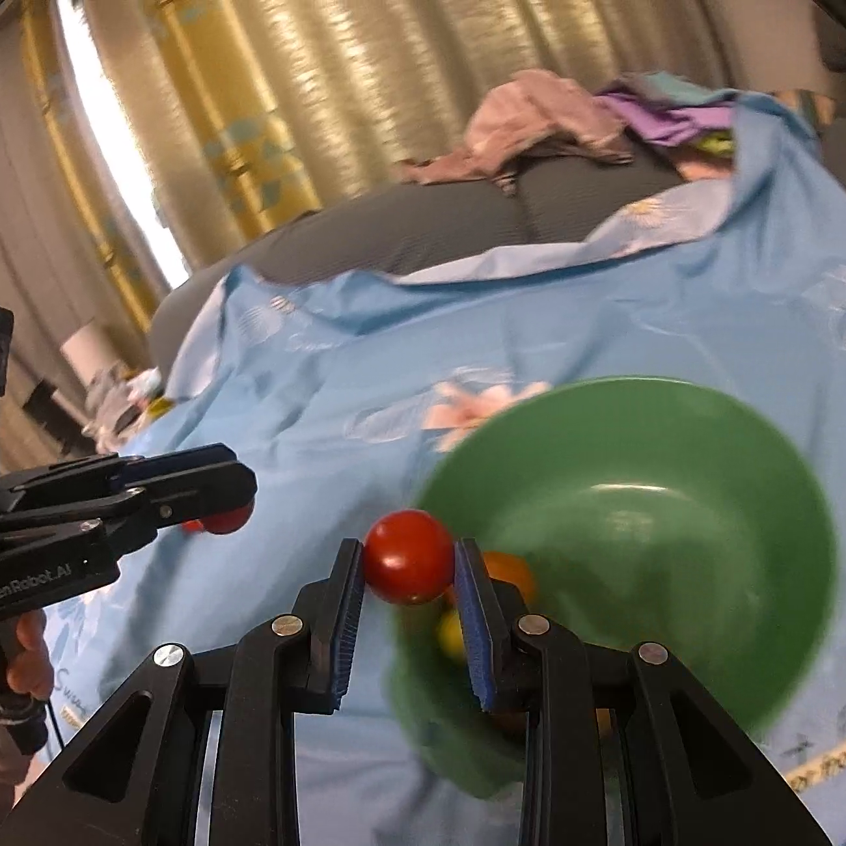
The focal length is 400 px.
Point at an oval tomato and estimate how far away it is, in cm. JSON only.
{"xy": [409, 553], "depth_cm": 11.1}
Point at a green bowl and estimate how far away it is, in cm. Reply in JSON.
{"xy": [662, 512], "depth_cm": 20.4}
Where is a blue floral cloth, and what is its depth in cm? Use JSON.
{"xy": [735, 321], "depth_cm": 32.5}
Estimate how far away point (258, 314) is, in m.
0.61
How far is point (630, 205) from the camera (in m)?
0.40
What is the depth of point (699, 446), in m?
0.18
